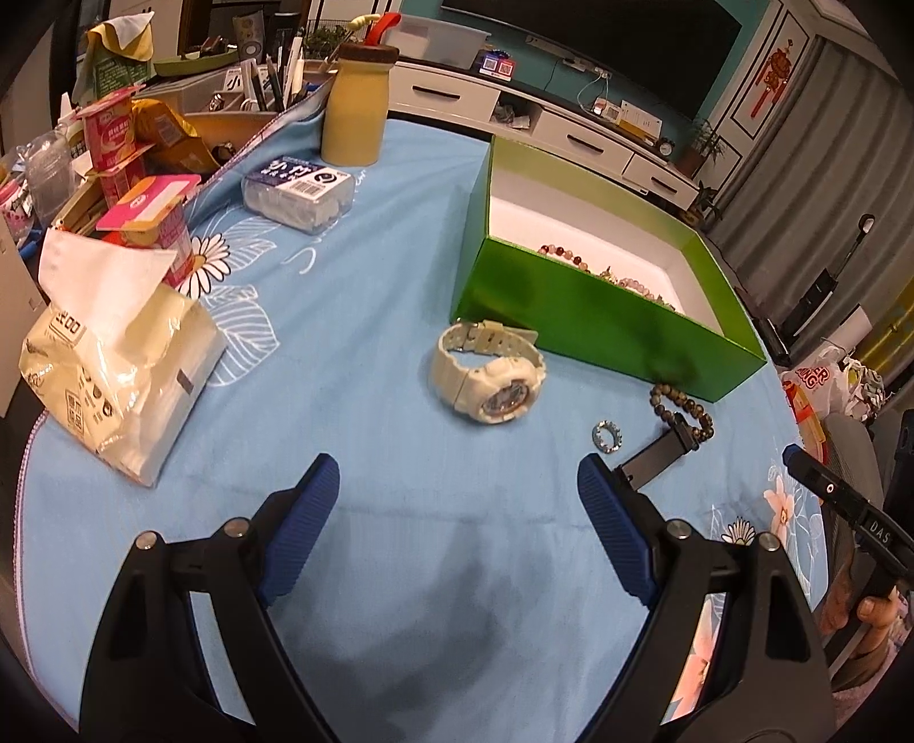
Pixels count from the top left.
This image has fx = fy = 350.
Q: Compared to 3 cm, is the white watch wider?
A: yes
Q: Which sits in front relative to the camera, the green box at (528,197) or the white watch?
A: The white watch is in front.
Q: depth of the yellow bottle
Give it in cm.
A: It's roughly 27.6 cm from the lens.
